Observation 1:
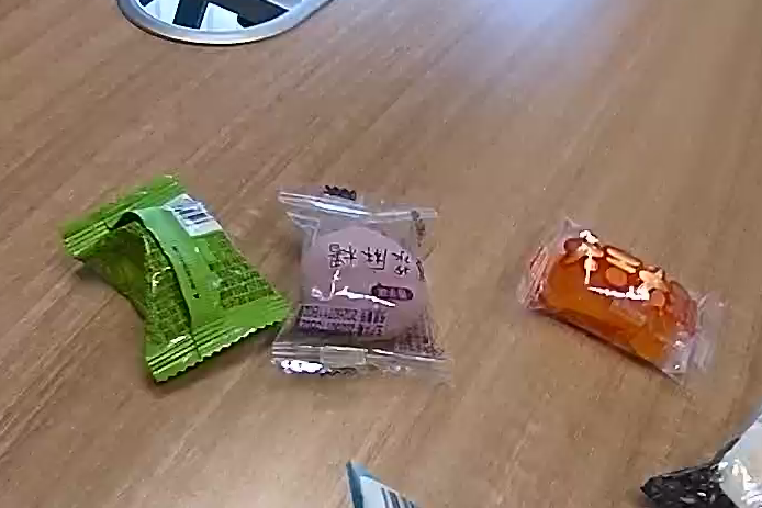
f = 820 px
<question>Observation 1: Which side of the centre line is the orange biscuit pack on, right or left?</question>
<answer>Right</answer>
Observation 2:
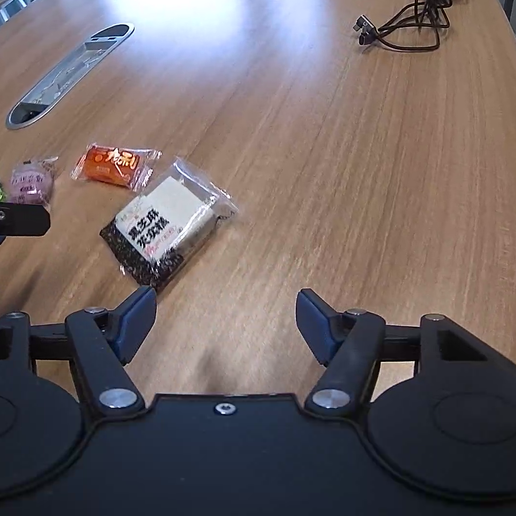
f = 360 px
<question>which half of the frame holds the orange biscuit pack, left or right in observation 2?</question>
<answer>Left</answer>
